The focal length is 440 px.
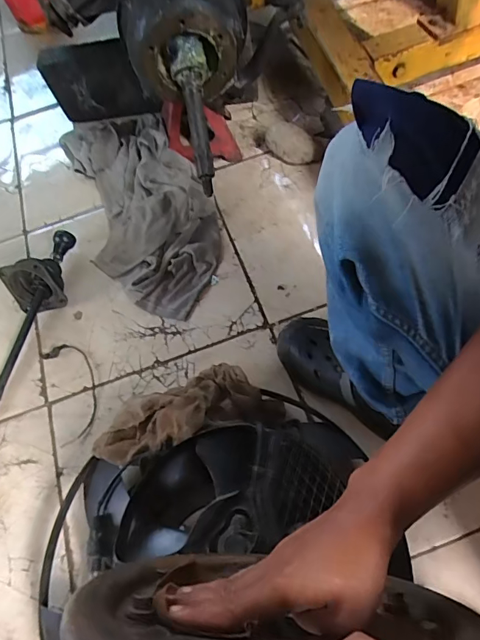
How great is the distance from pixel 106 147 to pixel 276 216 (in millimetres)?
400

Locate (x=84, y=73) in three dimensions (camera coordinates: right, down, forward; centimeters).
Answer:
(-32.2, -51.1, 91.0)

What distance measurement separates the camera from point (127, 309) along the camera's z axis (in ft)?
2.65

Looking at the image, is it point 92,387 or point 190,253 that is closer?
point 92,387

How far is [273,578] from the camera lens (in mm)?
296

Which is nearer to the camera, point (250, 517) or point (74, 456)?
point (250, 517)

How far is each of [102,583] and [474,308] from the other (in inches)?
14.21

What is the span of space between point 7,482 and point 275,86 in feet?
3.07

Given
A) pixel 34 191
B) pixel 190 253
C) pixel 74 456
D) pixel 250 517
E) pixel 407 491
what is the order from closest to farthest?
pixel 407 491 < pixel 250 517 < pixel 74 456 < pixel 190 253 < pixel 34 191

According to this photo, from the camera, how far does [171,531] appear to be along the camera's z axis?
558mm

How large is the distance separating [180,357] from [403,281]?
0.48 meters

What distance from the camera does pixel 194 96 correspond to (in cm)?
65.2

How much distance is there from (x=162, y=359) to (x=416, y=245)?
51.5 cm

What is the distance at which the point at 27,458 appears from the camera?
697mm

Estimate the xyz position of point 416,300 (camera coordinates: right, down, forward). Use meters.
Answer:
(0.147, -0.016, 0.365)

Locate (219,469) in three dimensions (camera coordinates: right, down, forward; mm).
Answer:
(-26, 189, 554)

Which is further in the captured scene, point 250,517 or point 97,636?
point 250,517

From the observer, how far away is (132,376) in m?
0.75

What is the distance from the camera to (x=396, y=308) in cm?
37.1

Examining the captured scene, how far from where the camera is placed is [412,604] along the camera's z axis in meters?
0.36

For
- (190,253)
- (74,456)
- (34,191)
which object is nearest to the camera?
(74,456)

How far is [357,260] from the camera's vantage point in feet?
1.18

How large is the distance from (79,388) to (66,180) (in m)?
0.48
